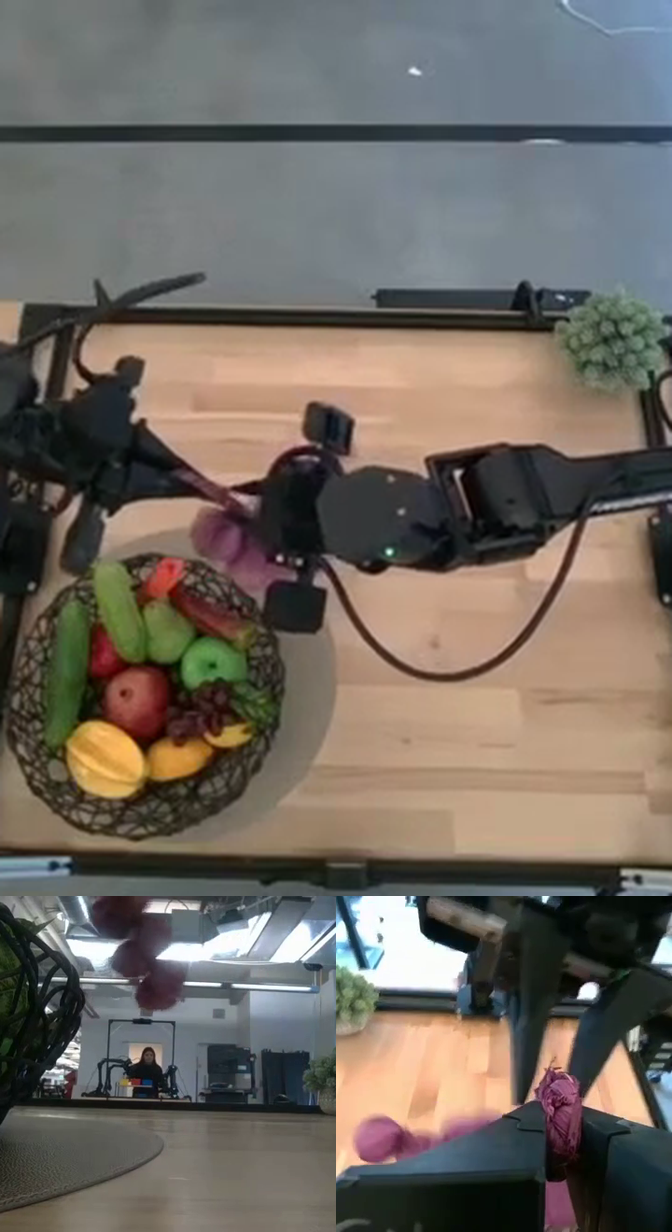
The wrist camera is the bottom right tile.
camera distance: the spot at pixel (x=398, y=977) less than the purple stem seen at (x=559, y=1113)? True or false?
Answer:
False.
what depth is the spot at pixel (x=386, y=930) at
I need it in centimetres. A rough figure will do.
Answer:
From the lens, the spot at pixel (x=386, y=930) is about 275 centimetres away.
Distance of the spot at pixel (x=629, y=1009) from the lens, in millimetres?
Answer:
The spot at pixel (x=629, y=1009) sits 154 millimetres from the camera.
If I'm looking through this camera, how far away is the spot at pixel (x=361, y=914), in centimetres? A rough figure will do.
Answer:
Relative to the camera, the spot at pixel (x=361, y=914) sits at a depth of 280 centimetres.
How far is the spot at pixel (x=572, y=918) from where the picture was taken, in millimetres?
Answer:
The camera is separated from the spot at pixel (x=572, y=918) by 160 millimetres.
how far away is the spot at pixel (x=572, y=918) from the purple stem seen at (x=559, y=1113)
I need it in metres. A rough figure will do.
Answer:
The purple stem seen at (x=559, y=1113) and the spot at pixel (x=572, y=918) sit about 0.12 metres from each other.
